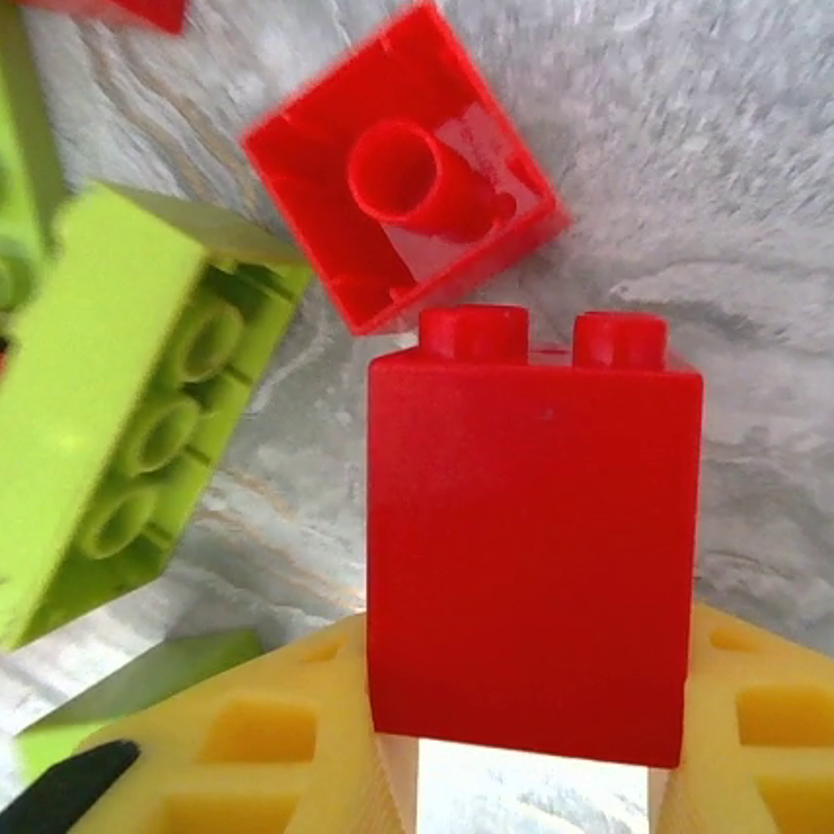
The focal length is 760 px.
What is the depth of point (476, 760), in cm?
12.5
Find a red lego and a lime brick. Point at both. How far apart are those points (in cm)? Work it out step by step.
Red lego: pixel (534, 474), depth ≈ 7.1 cm
Lime brick: pixel (156, 318), depth ≈ 9.6 cm
Gap across the image ≈ 5.0 cm
Depth gap = 9.6 - 7.1 = 2.5 cm
Straight-line distance = √(gap across the image² + depth gap²) = √(5.0² + 2.5²) = 5.6 cm
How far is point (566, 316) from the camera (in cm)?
11.7
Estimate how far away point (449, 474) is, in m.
0.072
